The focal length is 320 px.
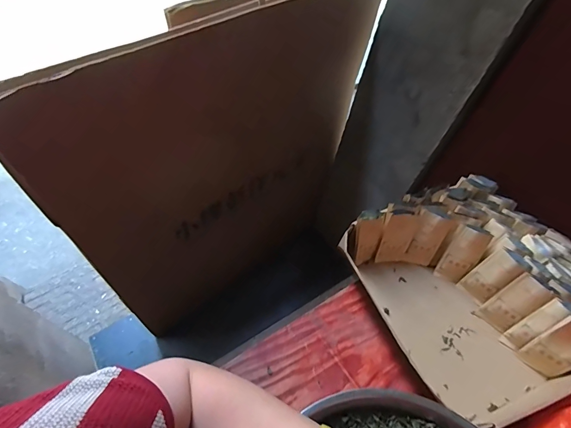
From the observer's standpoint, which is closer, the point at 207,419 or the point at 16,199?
the point at 207,419

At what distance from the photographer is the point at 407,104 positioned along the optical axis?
0.720 m

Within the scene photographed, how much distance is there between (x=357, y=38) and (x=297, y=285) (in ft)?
2.545

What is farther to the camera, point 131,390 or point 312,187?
point 312,187

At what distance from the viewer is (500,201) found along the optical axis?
0.597m

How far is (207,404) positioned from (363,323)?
0.973 ft

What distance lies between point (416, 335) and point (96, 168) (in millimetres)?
590

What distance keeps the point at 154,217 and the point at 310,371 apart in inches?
16.43

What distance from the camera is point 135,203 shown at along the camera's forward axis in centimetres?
60.1

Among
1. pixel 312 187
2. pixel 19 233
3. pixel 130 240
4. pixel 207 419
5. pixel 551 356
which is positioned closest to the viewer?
pixel 207 419

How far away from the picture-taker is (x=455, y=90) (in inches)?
24.59

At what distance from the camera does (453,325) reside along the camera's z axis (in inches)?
21.94

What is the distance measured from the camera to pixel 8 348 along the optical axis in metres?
0.516

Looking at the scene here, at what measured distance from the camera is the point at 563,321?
0.481m

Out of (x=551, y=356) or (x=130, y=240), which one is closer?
(x=551, y=356)

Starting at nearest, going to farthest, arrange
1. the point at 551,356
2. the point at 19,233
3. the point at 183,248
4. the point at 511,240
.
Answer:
1. the point at 551,356
2. the point at 511,240
3. the point at 183,248
4. the point at 19,233

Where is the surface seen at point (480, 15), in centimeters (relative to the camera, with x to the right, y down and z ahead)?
(30.6, -31.6, 54.3)

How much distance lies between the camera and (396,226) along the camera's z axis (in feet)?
1.821

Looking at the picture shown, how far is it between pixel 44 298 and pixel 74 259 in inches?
10.11

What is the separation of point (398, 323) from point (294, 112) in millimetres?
505

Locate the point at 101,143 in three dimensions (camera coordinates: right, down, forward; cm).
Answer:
(-29.6, -11.3, 48.7)

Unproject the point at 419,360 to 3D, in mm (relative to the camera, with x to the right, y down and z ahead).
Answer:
(203, 226, 517)

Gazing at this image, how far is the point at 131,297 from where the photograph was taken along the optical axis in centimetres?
69.0
